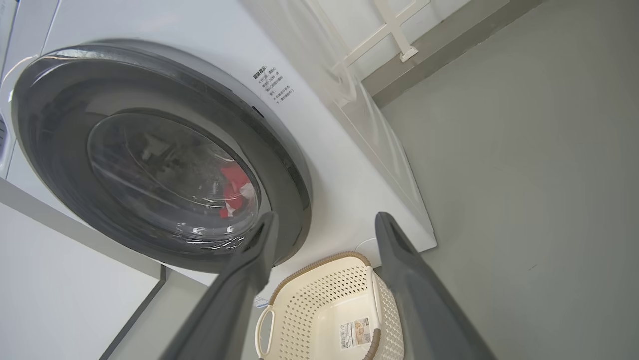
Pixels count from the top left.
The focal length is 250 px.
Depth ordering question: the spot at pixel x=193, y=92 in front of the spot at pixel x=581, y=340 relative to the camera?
yes
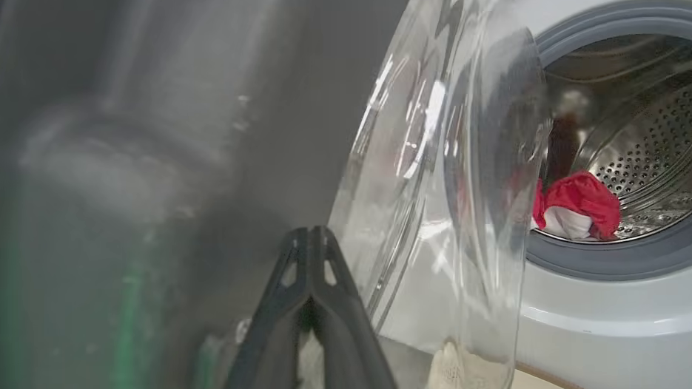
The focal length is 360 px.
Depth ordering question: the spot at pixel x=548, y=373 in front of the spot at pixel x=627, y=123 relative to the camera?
yes
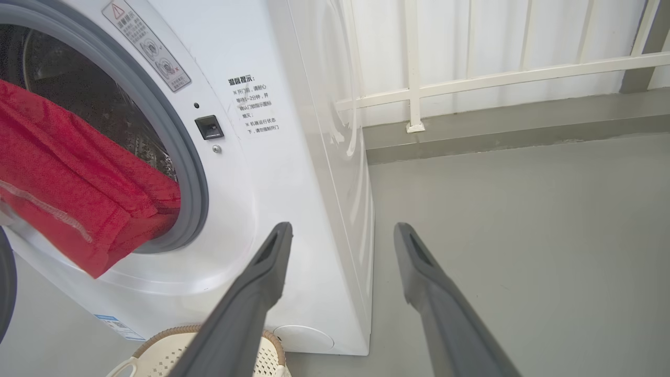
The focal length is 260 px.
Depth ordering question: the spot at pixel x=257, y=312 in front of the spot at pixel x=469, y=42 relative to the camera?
yes
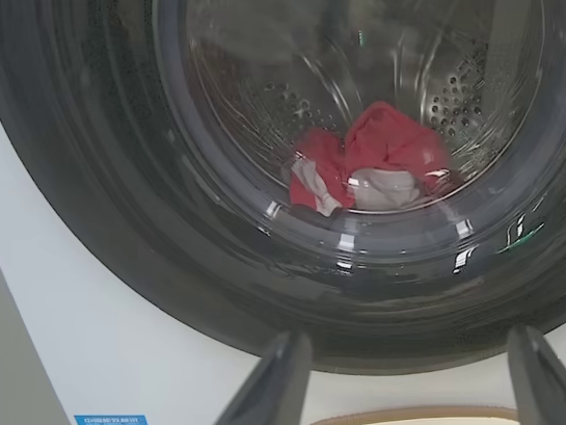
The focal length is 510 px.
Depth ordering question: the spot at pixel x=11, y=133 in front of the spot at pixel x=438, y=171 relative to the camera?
yes
